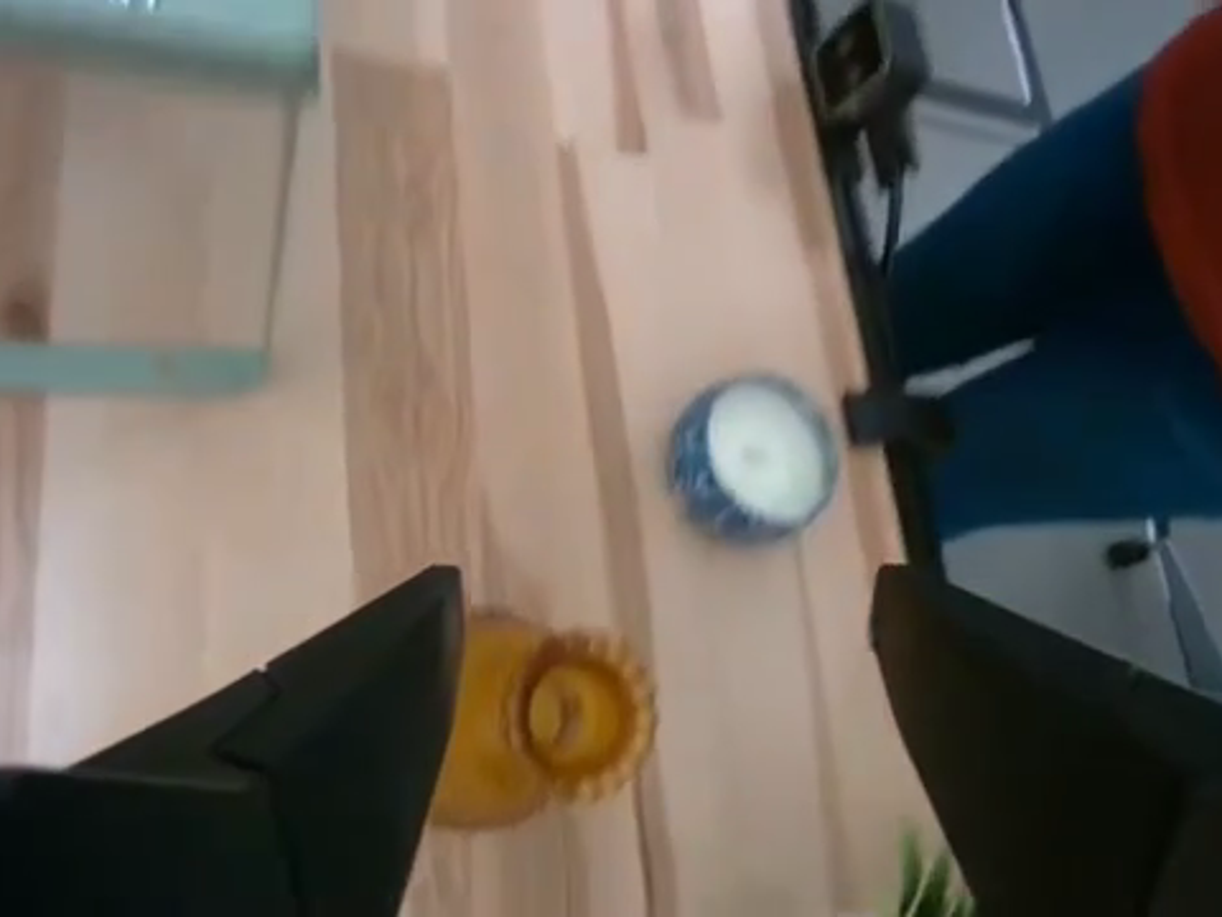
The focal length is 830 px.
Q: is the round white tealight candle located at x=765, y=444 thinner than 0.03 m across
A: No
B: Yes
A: A
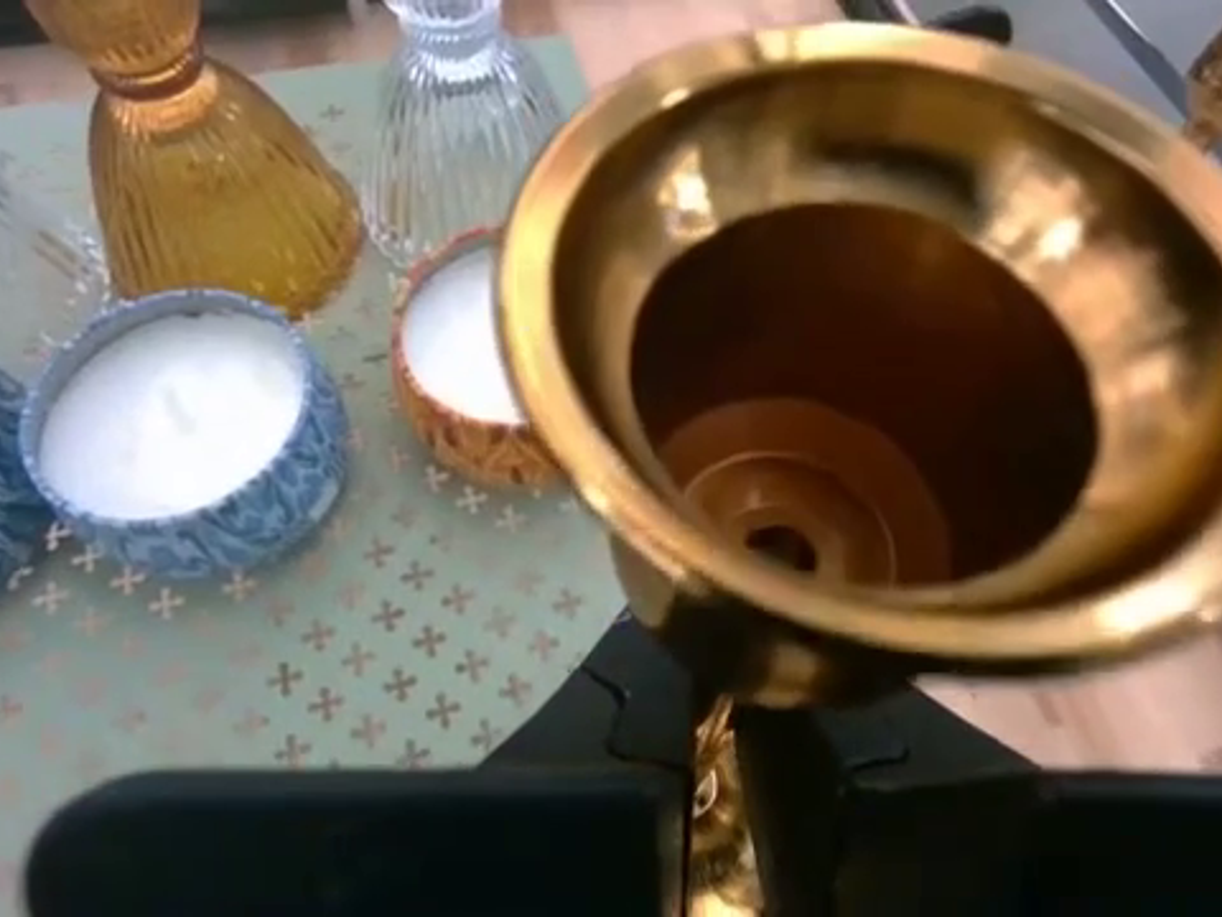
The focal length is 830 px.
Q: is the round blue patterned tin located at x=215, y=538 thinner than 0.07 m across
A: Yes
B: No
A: A
